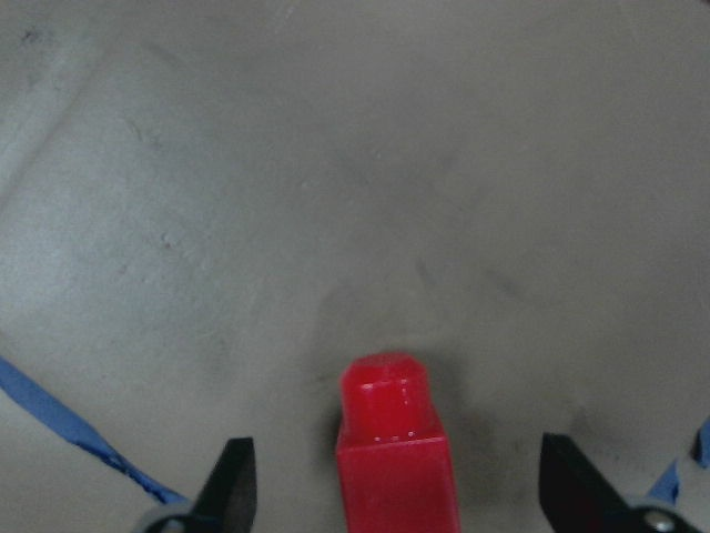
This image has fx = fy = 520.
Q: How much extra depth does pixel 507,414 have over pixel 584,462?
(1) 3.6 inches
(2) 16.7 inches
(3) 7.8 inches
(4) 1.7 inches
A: 4
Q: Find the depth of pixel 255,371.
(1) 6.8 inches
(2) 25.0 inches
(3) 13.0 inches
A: 1
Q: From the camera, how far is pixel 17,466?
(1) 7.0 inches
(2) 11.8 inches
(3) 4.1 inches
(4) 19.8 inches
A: 1
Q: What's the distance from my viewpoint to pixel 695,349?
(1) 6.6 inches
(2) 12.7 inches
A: 1
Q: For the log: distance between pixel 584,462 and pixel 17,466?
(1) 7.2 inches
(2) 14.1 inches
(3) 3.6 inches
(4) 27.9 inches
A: 1
